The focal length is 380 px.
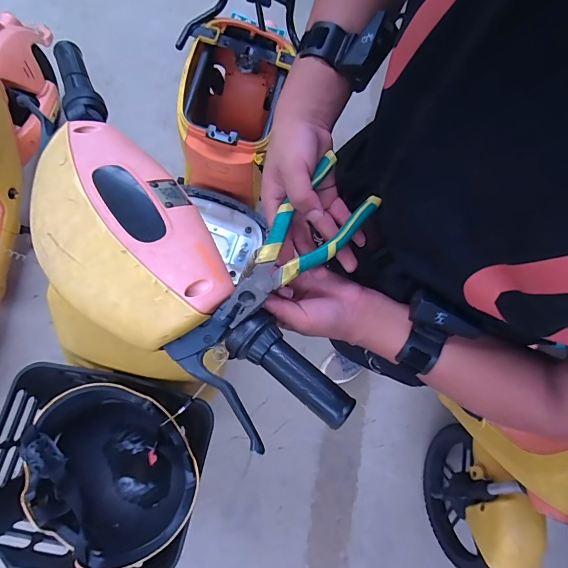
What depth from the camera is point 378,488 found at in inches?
49.57

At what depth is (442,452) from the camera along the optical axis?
1.200m

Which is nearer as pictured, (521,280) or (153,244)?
(521,280)

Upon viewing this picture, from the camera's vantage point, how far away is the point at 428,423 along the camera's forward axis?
4.378ft

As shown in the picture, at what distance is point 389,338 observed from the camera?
40.3cm

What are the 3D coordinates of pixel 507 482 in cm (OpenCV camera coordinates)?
(50.4, 44.9, 84.9)

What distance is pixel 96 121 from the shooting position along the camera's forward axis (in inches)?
18.95

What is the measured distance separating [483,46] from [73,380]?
2.289ft

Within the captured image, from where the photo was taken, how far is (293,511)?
4.061 ft

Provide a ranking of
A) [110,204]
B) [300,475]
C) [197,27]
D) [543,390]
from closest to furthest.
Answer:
[543,390]
[110,204]
[197,27]
[300,475]

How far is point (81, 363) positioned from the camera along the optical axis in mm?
625

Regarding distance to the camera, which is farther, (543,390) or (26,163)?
(26,163)

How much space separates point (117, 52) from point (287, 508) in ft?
6.016

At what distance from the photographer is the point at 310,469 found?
125.5cm

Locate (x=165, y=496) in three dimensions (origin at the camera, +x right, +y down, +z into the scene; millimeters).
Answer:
(-198, 354, 629)

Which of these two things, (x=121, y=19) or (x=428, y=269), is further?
(x=121, y=19)

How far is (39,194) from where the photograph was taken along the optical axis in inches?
17.03

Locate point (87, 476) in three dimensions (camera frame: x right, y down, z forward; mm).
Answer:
(-323, 315, 617)

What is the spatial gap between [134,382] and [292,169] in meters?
0.454

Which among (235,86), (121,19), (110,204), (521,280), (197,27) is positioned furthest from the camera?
(121,19)

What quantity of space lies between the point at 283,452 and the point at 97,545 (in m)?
0.809

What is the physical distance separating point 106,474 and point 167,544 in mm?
164

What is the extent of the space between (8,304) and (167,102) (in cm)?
98.8
